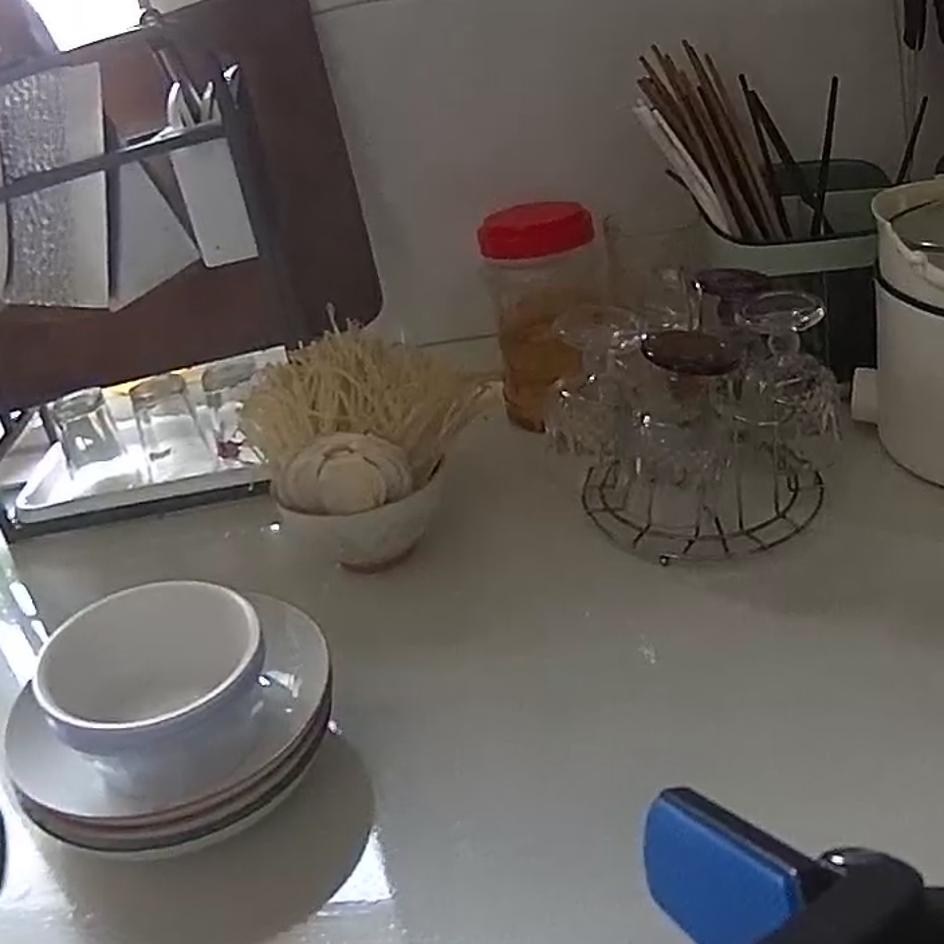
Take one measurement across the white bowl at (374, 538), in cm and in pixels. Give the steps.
True size: about 9.0 cm
Opposite edges: (297, 542), (434, 514)
Size in the image = sqrt((434 - 297)^2 + (542 - 514)^2) = 140 px
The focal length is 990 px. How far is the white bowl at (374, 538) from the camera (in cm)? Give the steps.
Distance from the camera = focal length * true size / size in the image = 990 * 9.0 / 140 = 63.6 cm
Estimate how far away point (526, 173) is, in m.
0.77
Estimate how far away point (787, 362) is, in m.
0.58
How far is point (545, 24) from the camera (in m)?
0.70
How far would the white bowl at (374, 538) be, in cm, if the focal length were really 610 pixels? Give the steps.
Distance from the camera = focal length * true size / size in the image = 610 * 9.0 / 140 = 39.2 cm
